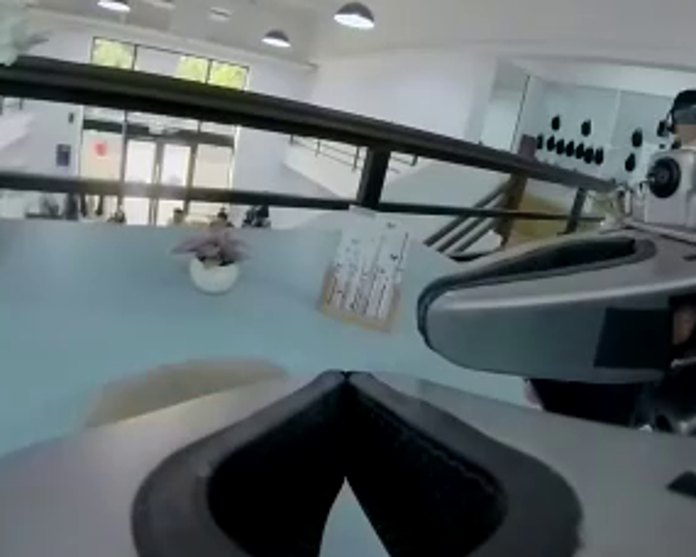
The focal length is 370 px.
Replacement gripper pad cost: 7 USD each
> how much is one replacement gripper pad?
A replacement gripper pad costs 7 USD.
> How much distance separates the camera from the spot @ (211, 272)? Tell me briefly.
It's roughly 0.44 meters from the lens.
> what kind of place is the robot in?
It looks like a bright, white-walled indoor space on an upper level, overlooking an open area with glass doors.
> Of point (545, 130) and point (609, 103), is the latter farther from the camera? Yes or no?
no
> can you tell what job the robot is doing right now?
No clear task is visible; the gripper is over a pale blue surface and doesn't appear to be holding anything.
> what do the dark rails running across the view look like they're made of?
Dark-painted metal, probably
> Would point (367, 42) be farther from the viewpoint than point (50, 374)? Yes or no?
yes
